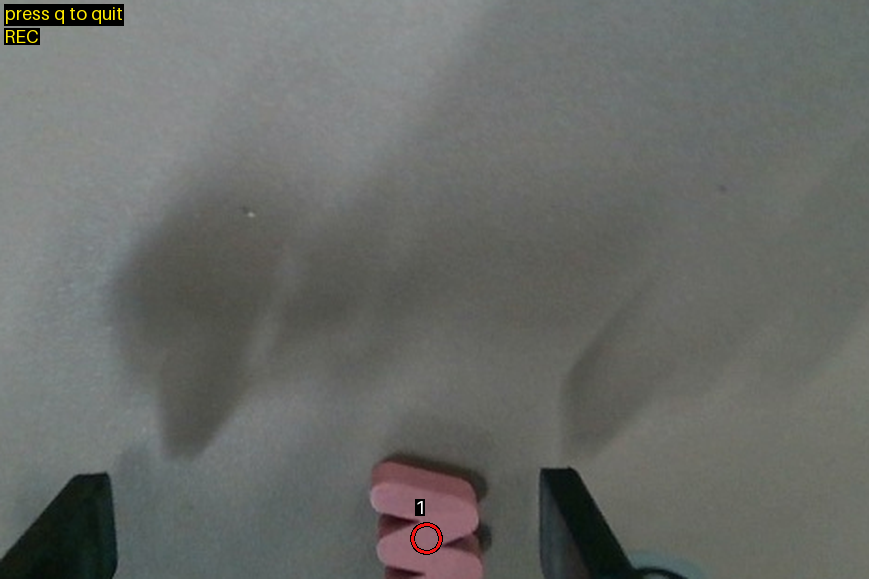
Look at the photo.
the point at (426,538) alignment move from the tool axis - Right 0.022 meters and down 0.012 meters
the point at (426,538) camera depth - 0.162 meters
